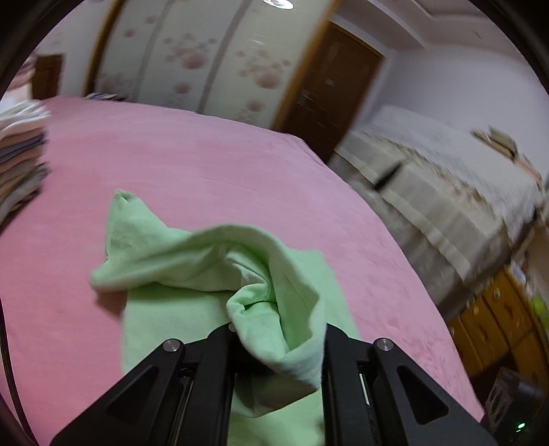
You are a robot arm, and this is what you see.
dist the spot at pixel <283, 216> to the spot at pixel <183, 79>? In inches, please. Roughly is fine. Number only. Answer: 75
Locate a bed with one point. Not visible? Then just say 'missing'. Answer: <206, 154>
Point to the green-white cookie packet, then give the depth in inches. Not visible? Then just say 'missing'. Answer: missing
